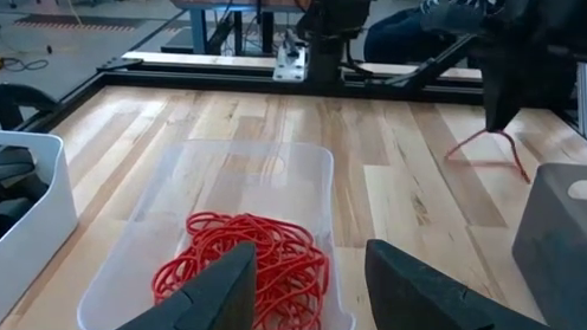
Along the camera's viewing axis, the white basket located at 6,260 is 10.4 inches out.
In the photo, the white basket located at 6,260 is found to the left of the gripper.
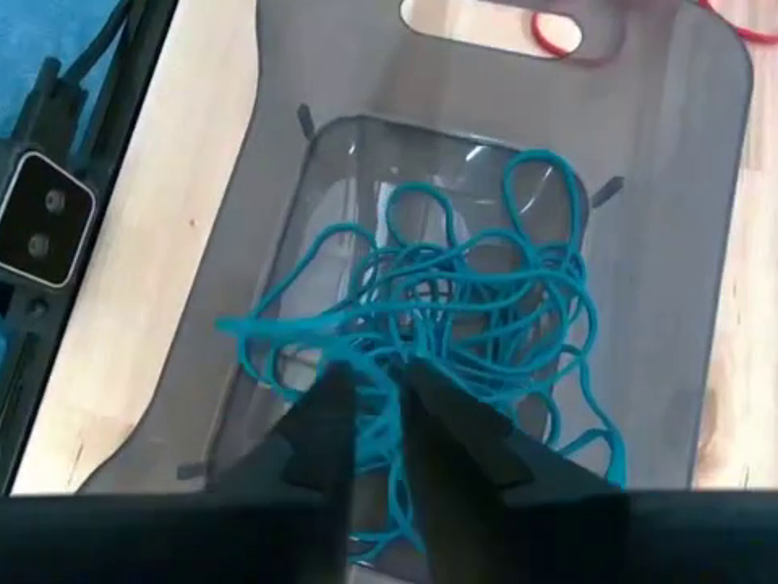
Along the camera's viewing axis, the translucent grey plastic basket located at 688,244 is 8.2 inches out.
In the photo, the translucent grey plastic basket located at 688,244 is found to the right of the gripper.
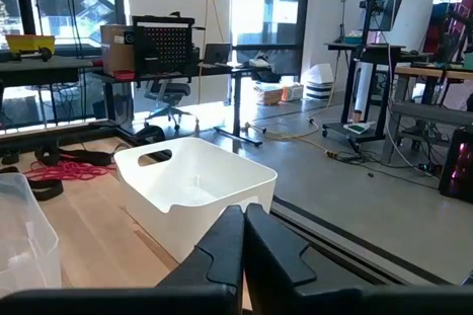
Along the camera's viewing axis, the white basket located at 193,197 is 19.8 inches out.
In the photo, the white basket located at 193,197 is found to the left of the gripper.
